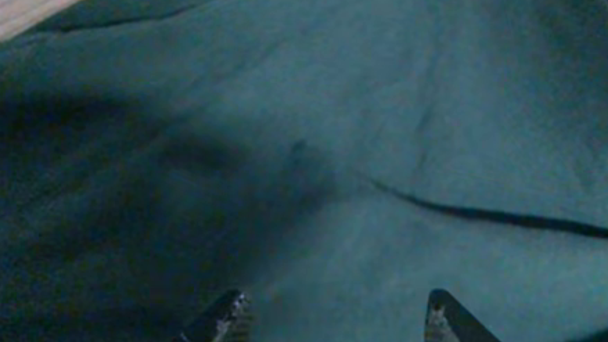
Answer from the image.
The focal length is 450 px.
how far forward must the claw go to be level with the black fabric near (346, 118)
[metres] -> Approx. 0.110 metres.
